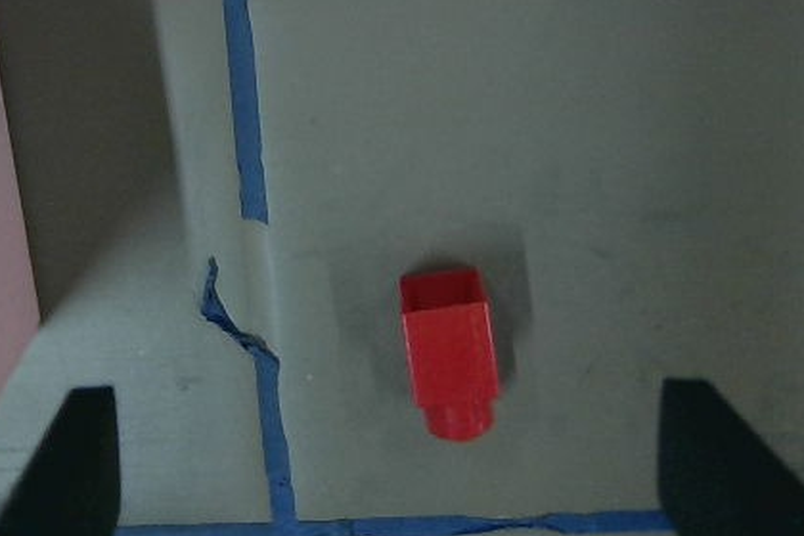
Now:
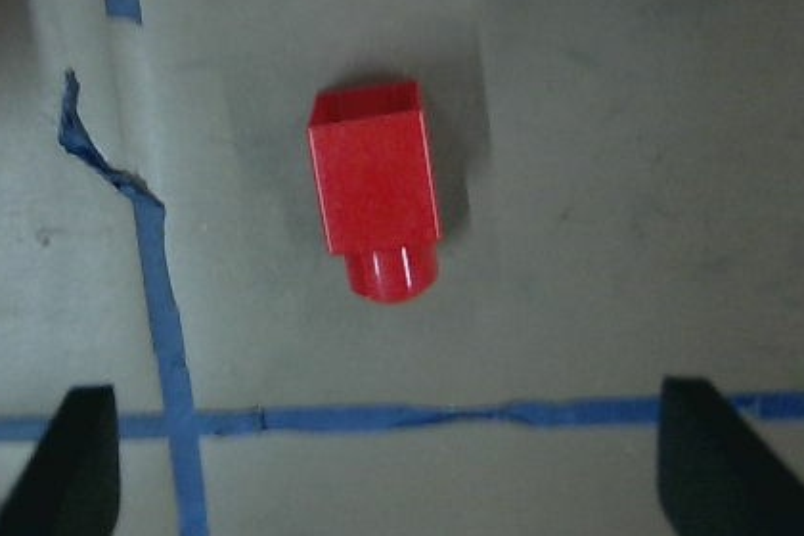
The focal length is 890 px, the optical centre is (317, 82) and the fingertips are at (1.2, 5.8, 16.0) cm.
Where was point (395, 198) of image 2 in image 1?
[465, 367]
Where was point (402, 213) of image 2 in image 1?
[471, 377]
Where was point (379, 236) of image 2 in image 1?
[452, 394]
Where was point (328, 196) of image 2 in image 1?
[415, 364]
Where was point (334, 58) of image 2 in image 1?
[413, 250]
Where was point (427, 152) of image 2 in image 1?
[490, 333]
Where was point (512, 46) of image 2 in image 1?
[548, 244]
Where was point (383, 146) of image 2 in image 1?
[458, 328]
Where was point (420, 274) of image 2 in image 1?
[481, 421]
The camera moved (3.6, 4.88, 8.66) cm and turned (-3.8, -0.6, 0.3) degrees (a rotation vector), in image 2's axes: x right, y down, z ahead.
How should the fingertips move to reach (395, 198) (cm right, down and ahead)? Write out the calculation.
Match in image 1: (465, 367)
Lens distortion: small
Corrected for the turn = (465, 367) rotated by (3.8, 0.6, -0.3) degrees = (473, 303)
Disparity in y = 303 − 198 = 105 px
Pixels from centre = 303 − 82 = 221 px
Depth = (focal length × move down − pixels from centre × move ahead) / disparity = (890 × 4.88 − 221 × 8.66) / 105 = (4343.2 − 1913.86) / 105 = 2429.34 / 105 = 23.1 cm
Right of the camera = (x − centre x) × depth / focal length = (395 − 317) × 23.1 / 890 = 2.0 cm
Down from the camera = (y − centre y) × depth / focal length = (198 − 82) × 23.1 / 890 = 3.0 cm
From the fingertips = (right, down, depth) − fingertips = (2.0, 3.0, 23.1) − (1.2, 5.8, 16.0) = (0.8, -2.8, 7.1) cm
If I closed now, would that point be between the fingertips? no
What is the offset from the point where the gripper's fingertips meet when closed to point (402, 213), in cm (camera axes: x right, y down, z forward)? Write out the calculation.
Match in image 1: (471, 377)
Lens distortion: small
Corrected for the turn = (471, 377) rotated by (3.8, 0.6, -0.3) degrees = (479, 312)
Disparity in y = 312 − 213 = 99 px
Pixels from centre = 312 − 82 = 230 px
Depth = (focal length × move down − pixels from centre × move ahead) / disparity = (890 × 4.88 − 230 × 8.66) / 99 = (4343.2 − 1991.8) / 99 = 2351.4 / 99 = 23.8 cm
Right of the camera = (x − centre x) × depth / focal length = (402 − 317) × 23.8 / 890 = 2.3 cm
Down from the camera = (y − centre y) × depth / focal length = (213 − 82) × 23.8 / 890 = 3.5 cm
From the fingertips = (right, down, depth) − fingertips = (2.3, 3.5, 23.8) − (1.2, 5.8, 16.0) = (1.1, -2.3, 7.8) cm
If I closed now, would that point be between the fingertips? no
